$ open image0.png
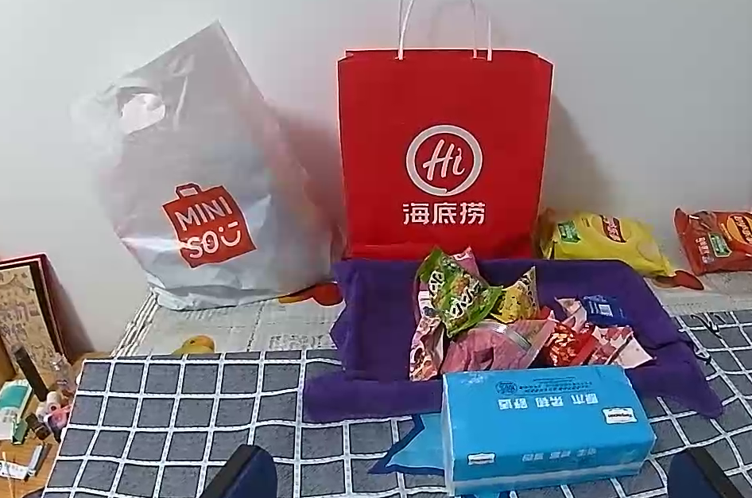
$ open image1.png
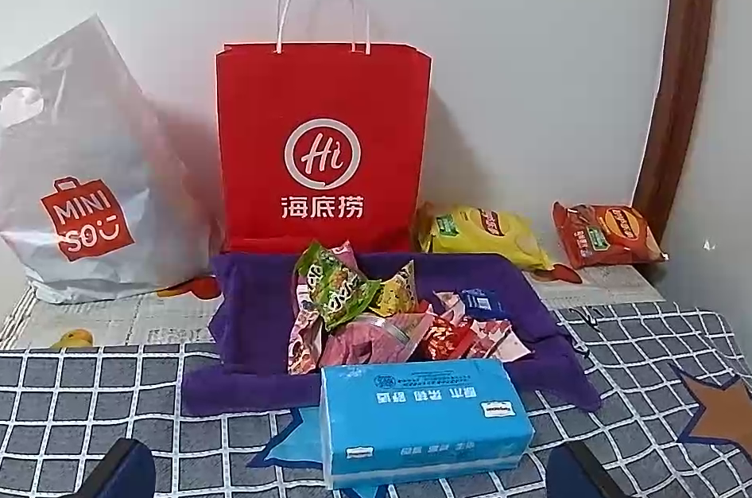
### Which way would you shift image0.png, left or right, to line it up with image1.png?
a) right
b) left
b

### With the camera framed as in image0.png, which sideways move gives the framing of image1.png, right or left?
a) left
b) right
b

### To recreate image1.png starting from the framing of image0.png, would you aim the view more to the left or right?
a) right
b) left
a

